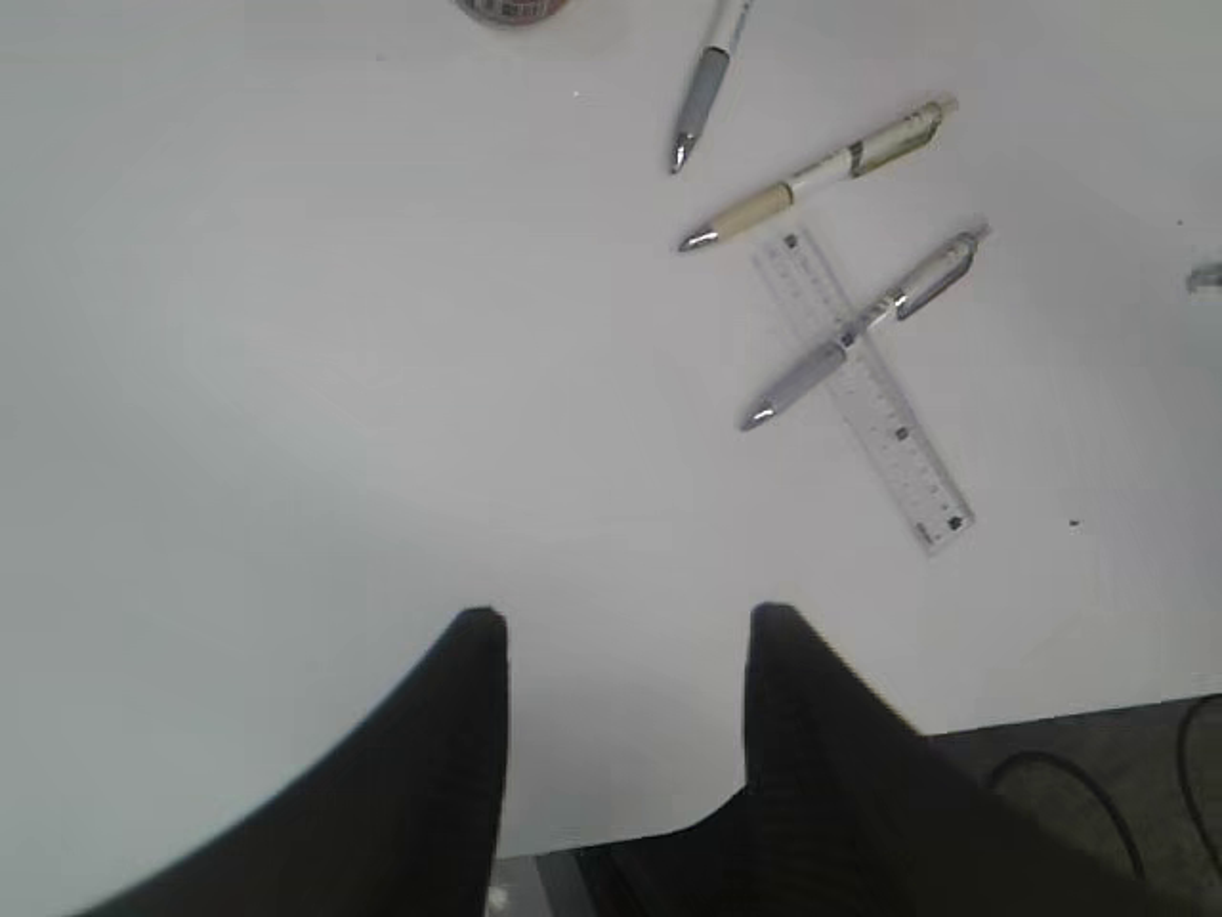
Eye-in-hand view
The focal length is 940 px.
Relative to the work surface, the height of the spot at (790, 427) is 0 inches.
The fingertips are 10 inches off the work surface.
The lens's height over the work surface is 15 inches.
